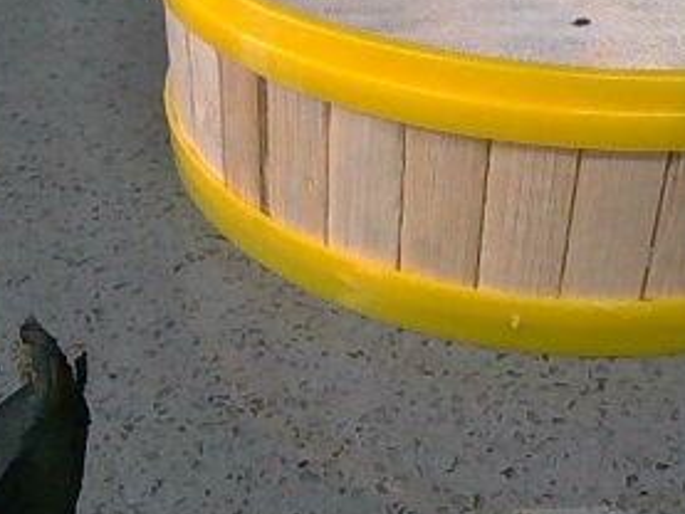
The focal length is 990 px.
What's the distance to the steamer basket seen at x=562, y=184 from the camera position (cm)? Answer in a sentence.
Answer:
Seen from the camera, the steamer basket seen at x=562, y=184 lies at a depth of 19.3 cm.
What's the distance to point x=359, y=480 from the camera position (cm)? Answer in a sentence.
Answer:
Seen from the camera, point x=359, y=480 lies at a depth of 18.9 cm.
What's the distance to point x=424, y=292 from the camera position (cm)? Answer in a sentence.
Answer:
Seen from the camera, point x=424, y=292 lies at a depth of 21.6 cm.
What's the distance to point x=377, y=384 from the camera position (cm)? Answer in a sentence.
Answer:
Seen from the camera, point x=377, y=384 lies at a depth of 21.0 cm.
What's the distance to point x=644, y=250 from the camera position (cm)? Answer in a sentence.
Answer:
Seen from the camera, point x=644, y=250 lies at a depth of 20.1 cm.
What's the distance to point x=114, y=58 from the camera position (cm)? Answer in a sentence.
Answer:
Seen from the camera, point x=114, y=58 lies at a depth of 33.4 cm.
